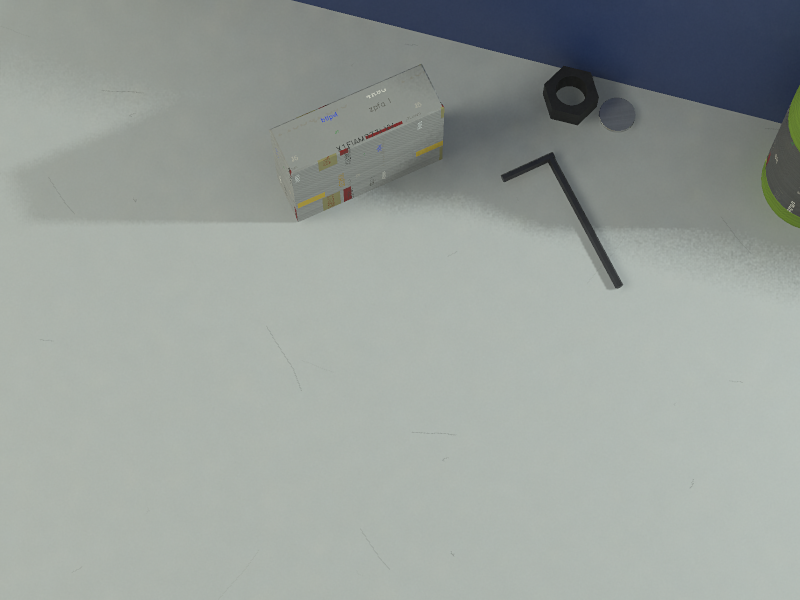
Q1. The nut at [575, 81] — depth (metres)? Answer in JSON.
A1. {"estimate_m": 1.098}

Q2. How far is the hex key at [574, 205] from where the picture was taken (metres)? Answer in JSON.
A2. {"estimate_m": 1.081}

Q3. From where this photo was taken, how far away is the box at [359, 142] (metres)? Answer in JSON.
A3. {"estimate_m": 1.020}

Q4. Distance of the box at [359, 142] relative to the nut at [575, 81] (metres)? Answer in JSON.
A4. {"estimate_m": 0.143}

Q5. Need depth of the coin at [617, 115] from the camera. Give it in metres. Answer in JSON.
A5. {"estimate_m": 1.098}

Q6. I need the actual distance from the spot at pixel [588, 14] to the coin at [617, 115], not the on-screen one. Give it in metres. Answer in JSON.
A6. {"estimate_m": 0.077}

